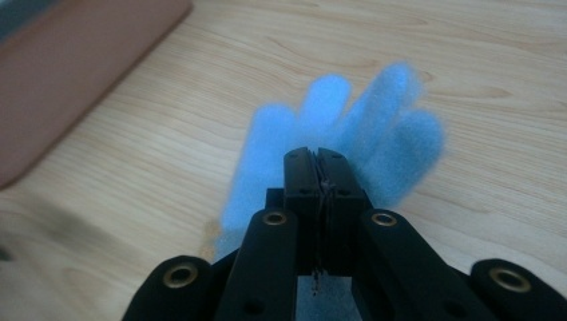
(1) Which is farther out, the surface at [139, 34] or the surface at [429, 224]?
Solution: The surface at [139, 34]
(2) Which is nearer to the camera, would you say: the surface at [99, 308] or the surface at [106, 126]?
Solution: The surface at [99, 308]
(3) Of the surface at [478, 83] and the surface at [379, 269], which has the smaller depth?
Solution: The surface at [379, 269]
(4) how far is the surface at [300, 23] from the surface at [99, 308] in real life
Solution: 25.8cm
(5) What is the depth value of the surface at [300, 23]?
Solution: 26.3cm
(6) Measure the straight-line distance from the surface at [429, 224] to the surface at [106, 126].
Solution: 23.5cm
